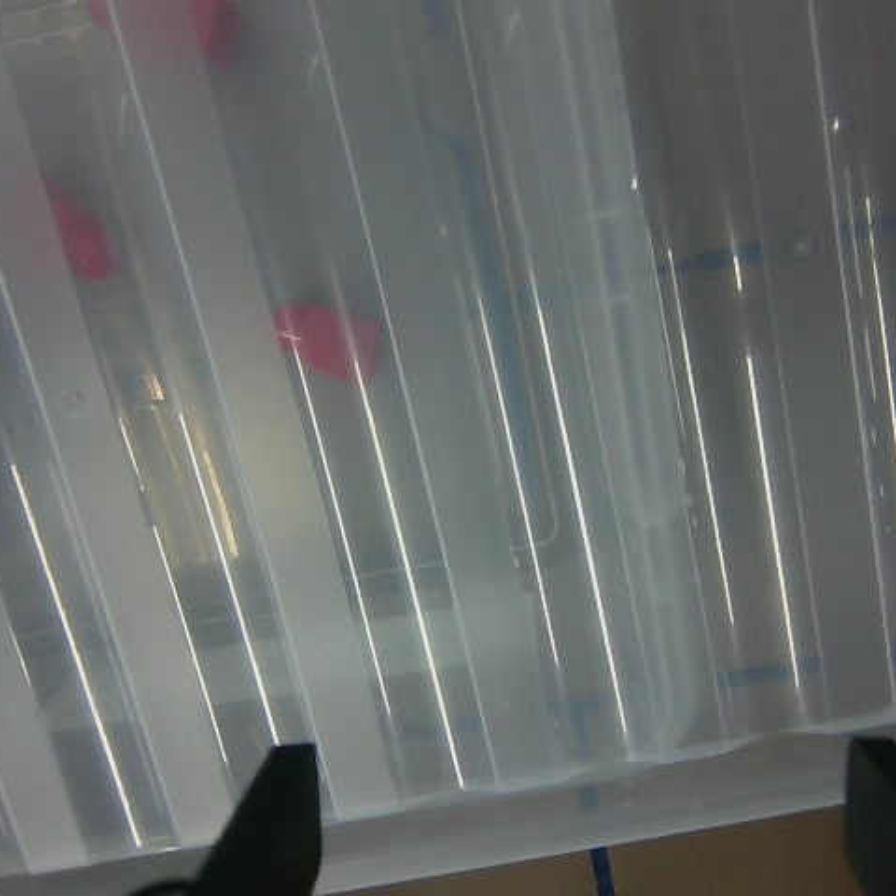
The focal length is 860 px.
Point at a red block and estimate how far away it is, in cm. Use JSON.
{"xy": [312, 331], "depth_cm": 28.8}
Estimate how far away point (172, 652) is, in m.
0.315
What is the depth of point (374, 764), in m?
0.323
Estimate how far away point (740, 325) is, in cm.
28.7
